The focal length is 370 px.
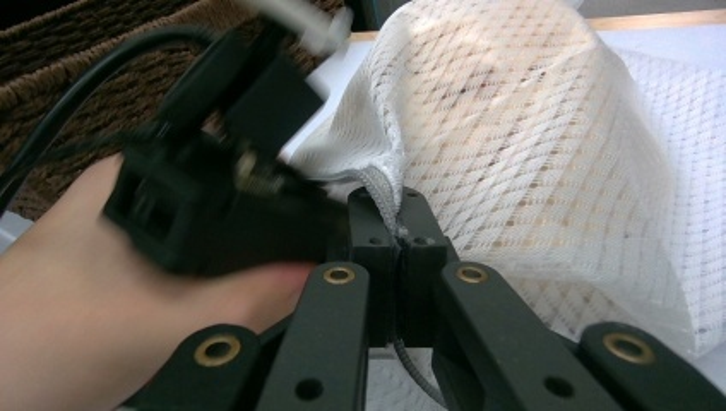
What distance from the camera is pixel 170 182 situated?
0.345ft

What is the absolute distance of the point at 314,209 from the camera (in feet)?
0.425

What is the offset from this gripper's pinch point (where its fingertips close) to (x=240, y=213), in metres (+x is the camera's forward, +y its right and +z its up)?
(0.000, -0.046, 0.004)

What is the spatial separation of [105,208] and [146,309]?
3.3cm

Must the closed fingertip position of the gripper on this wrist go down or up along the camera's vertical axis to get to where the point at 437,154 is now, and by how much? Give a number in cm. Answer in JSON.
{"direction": "up", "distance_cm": 2.8}

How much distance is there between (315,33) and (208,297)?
0.275ft

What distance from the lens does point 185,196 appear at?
0.103 m

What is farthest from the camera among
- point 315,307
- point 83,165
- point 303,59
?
point 303,59

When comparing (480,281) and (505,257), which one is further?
(505,257)

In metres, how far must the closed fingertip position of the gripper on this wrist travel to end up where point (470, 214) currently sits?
0.048

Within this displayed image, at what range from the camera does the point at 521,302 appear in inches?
2.55

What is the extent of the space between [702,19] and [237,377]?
0.428 meters

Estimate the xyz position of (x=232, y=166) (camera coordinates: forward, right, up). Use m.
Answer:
(0.118, -0.041, 0.012)

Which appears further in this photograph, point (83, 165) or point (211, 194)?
point (83, 165)

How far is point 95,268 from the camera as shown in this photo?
0.373ft

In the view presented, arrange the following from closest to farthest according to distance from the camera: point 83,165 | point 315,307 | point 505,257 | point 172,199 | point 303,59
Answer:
point 315,307
point 172,199
point 505,257
point 83,165
point 303,59

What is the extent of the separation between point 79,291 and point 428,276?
0.342ft

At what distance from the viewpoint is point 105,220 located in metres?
0.114

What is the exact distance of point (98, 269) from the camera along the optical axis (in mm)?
114

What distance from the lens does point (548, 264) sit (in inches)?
5.48

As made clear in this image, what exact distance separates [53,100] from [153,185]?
0.192 metres

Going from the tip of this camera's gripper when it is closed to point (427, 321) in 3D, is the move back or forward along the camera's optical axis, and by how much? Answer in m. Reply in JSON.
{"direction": "back", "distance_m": 0.030}

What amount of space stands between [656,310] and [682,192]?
0.273 ft

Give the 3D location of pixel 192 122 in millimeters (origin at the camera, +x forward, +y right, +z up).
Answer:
(112, -51, 25)

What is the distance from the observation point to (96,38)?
45.6 cm

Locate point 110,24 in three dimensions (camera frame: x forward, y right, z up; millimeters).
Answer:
(468, -319, 229)

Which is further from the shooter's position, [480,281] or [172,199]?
[172,199]
